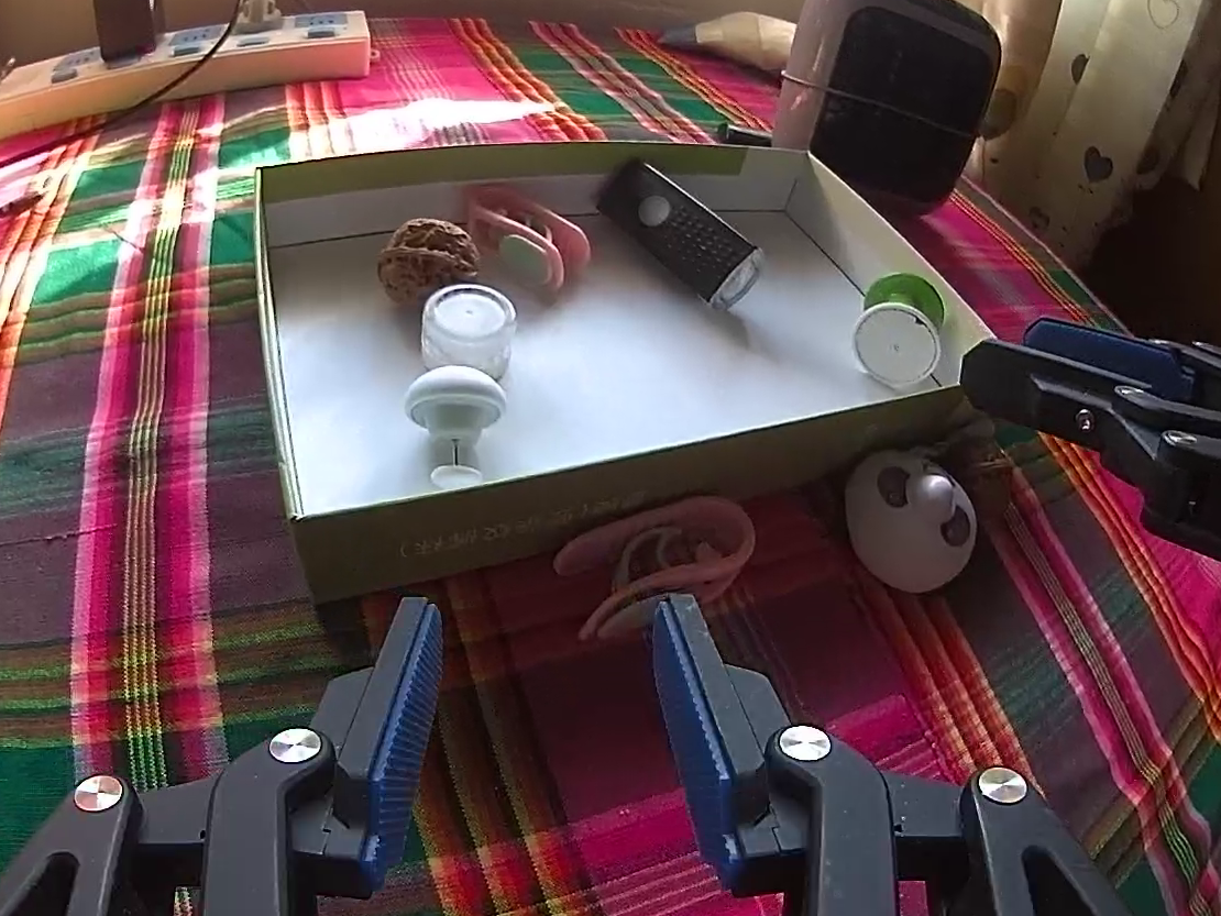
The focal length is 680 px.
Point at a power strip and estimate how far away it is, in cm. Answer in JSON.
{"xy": [174, 56], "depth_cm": 30.5}
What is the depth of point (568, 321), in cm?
22.4
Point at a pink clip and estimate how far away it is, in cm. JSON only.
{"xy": [528, 233], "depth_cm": 22.3}
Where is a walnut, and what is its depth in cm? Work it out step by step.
Position in the image: (426, 256)
Edge pixels: (379, 281), (469, 235)
Span in pixels = √((469 - 379)² + (281 - 235)²) = 101 px
Real span ≈ 3.1 cm
Distance from the camera = focal length × real span / span in pixels = 680 × 3.1 / 101 = 20.9 cm
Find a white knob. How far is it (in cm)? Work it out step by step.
Position in the image: (453, 400)
Edge pixels: (430, 435), (505, 406)
Span in pixels = √((505 - 430)² + (435 - 406)²) = 80 px
Real span ≈ 2.0 cm
Distance from the camera = focal length × real span / span in pixels = 680 × 2.0 / 80 = 17.0 cm
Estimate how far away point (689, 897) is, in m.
0.118
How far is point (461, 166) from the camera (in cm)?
23.1
